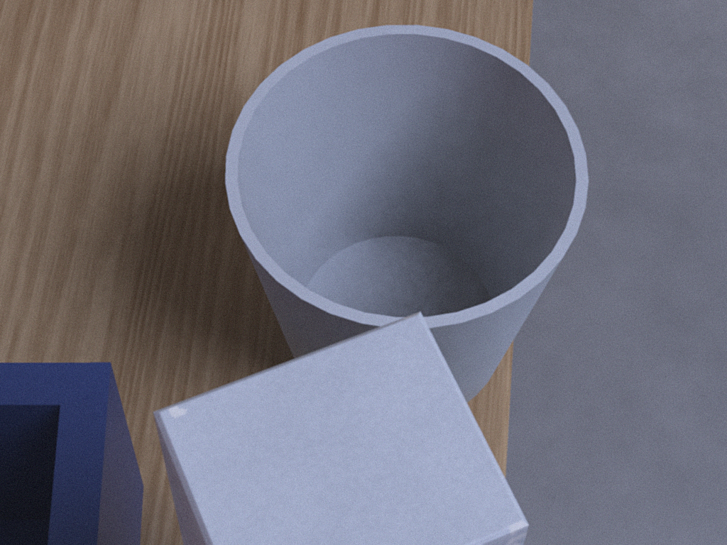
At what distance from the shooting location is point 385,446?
0.802 feet

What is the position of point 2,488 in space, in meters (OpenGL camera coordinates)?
(-0.093, -0.055, -0.425)

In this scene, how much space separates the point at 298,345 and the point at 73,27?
15.7cm

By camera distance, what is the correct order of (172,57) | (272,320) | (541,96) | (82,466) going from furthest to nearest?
(172,57) → (272,320) → (541,96) → (82,466)

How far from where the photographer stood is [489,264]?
474 millimetres

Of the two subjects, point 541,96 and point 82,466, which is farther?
point 541,96

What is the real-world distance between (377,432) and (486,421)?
0.725 feet

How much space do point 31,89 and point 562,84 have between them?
39.96 inches

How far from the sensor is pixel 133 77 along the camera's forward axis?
0.521 m

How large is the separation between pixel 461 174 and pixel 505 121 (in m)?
0.029

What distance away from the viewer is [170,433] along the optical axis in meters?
0.245

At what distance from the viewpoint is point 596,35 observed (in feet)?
4.971

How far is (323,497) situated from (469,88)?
215mm

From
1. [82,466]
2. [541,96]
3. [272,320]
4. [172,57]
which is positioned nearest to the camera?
[82,466]

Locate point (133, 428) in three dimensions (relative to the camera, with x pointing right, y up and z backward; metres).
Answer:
(-0.064, -0.043, -0.461)

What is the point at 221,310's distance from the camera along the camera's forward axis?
480 mm

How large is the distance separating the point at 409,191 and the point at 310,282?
3.9cm

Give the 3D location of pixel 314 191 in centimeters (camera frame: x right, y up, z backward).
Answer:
(-1.4, 2.3, -45.9)

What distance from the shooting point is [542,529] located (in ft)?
4.187

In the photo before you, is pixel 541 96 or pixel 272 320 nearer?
pixel 541 96

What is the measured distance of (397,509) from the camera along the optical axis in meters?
0.240

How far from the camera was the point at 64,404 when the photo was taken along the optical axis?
0.382 m
